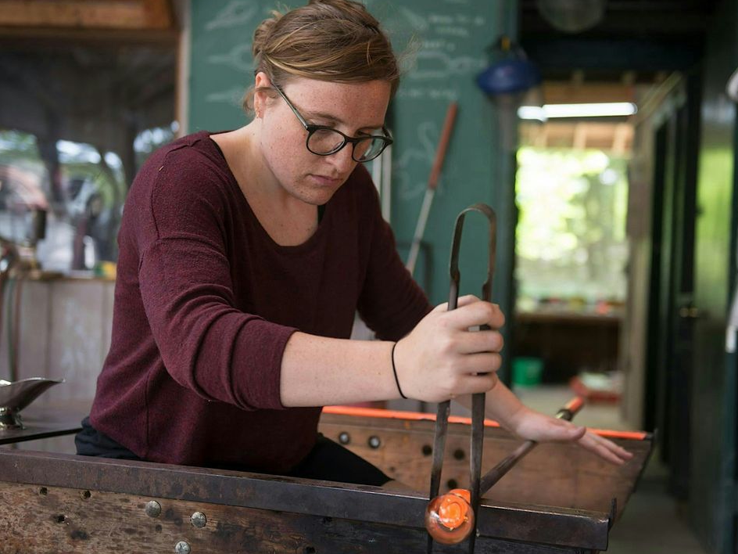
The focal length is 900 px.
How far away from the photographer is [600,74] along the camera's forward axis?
20.2 feet

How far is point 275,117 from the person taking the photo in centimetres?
150

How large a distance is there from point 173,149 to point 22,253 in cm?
306

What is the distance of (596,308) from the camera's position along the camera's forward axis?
11.6 meters

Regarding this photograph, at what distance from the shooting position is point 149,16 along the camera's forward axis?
162 inches

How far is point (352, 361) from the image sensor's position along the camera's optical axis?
1169 millimetres

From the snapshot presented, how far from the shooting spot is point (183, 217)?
1366mm

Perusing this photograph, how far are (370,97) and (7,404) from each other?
0.98 metres

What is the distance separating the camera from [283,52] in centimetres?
145

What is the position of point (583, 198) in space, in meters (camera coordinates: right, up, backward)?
(3.00, 1.10, -12.64)

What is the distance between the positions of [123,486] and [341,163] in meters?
0.61

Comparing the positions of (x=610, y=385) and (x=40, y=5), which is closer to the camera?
(x=40, y=5)

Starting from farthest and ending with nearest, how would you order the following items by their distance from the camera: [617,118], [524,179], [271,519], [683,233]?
[524,179]
[617,118]
[683,233]
[271,519]

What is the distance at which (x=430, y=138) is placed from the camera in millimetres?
4175

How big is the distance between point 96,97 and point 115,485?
3.45 meters

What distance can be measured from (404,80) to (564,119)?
557 centimetres

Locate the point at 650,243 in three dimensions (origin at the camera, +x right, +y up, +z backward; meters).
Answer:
(2.10, 0.25, -6.77)

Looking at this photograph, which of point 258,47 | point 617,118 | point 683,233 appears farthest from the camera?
point 617,118

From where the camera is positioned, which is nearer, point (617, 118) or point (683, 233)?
point (683, 233)

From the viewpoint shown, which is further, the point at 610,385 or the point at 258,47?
the point at 610,385

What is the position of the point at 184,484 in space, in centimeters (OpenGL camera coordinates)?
(-27, -31, -133)

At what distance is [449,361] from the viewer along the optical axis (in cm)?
109

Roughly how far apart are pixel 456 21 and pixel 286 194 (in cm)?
278
